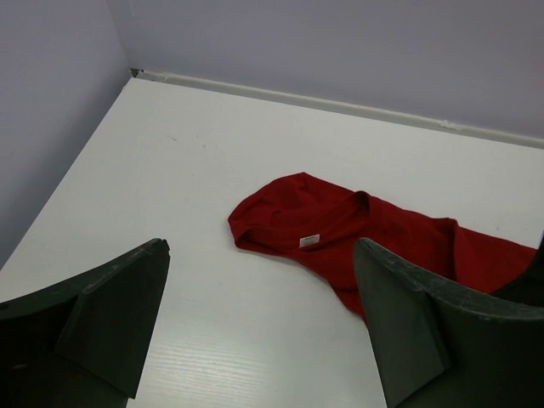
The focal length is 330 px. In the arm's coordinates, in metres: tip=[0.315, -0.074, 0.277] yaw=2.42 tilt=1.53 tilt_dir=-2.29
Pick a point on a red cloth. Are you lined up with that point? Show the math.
Red cloth: pixel (299, 206)
Going straight down, the gripper lands at: (248, 367)
Offset right in the image ≈ 0.059 m
Offset up in the image ≈ 0.198 m
Image right, in the arm's axes = (cos(yaw), sin(yaw)) = (cos(2.42), sin(2.42)) = (-0.751, 0.661)
Image up, in the arm's axes = (-sin(yaw), cos(yaw)) = (-0.661, -0.751)
Move = offset right * image right + offset up * image up = 0.059 * (-0.751, 0.661) + 0.198 * (-0.661, -0.751) = (-0.175, -0.110) m
New position = tip + move = (0.315, -0.074) + (-0.175, -0.110) = (0.140, -0.184) m
Length of the move = sqrt((-0.175)^2 + (-0.110)^2) = 0.207 m
Lined up (within 0.02 m)? 0.207 >= 0.02, so no
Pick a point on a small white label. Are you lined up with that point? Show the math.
Small white label: pixel (310, 240)
Going straight down, the gripper lands at: (248, 367)
Offset right in the image ≈ 0.069 m
Offset up in the image ≈ 0.141 m
Image right, in the arm's axes = (cos(yaw), sin(yaw)) = (cos(2.42), sin(2.42)) = (-0.751, 0.661)
Image up, in the arm's axes = (-sin(yaw), cos(yaw)) = (-0.661, -0.751)
Move = offset right * image right + offset up * image up = 0.069 * (-0.751, 0.661) + 0.141 * (-0.661, -0.751) = (-0.145, -0.060) m
New position = tip + move = (0.315, -0.074) + (-0.145, -0.060) = (0.170, -0.134) m
Length of the move = sqrt((-0.145)^2 + (-0.060)^2) = 0.157 m
Lined up (within 0.02 m)? 0.157 >= 0.02, so no
